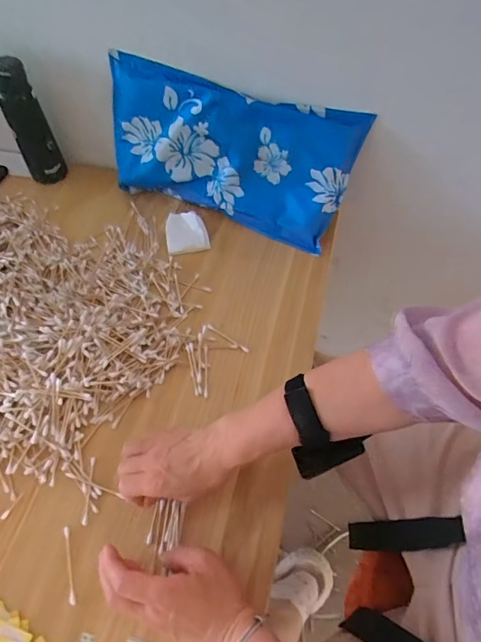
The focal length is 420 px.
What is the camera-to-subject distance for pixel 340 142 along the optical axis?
0.574 metres

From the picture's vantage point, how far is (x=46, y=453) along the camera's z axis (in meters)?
0.470

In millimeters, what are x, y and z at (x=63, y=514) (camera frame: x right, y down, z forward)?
(-186, 202, 436)

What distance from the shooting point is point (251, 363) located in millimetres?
546

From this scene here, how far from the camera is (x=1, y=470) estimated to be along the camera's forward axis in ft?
1.495

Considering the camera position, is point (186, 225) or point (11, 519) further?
point (186, 225)

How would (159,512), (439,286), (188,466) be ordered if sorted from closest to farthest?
1. (188,466)
2. (159,512)
3. (439,286)

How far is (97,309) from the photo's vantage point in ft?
1.801

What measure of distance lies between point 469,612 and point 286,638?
0.401 meters

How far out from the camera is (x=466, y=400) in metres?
0.319

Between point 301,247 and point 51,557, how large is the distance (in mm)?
498

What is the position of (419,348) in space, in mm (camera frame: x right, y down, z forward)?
(143, 22, 332)

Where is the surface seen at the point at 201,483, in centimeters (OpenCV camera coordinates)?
(-3.8, 15.6, 39.8)

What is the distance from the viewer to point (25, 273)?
1.911 ft

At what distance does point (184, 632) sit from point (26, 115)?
0.708 metres

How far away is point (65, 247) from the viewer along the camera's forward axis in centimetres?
64.3

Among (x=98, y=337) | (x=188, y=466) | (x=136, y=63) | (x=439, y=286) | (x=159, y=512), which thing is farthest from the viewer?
(x=439, y=286)

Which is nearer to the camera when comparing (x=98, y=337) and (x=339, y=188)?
(x=98, y=337)

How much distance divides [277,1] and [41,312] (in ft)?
1.476

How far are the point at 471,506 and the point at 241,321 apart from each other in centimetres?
34.7

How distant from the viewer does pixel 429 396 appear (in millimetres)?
330

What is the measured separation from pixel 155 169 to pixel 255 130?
0.573 ft

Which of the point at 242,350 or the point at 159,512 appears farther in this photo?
the point at 242,350
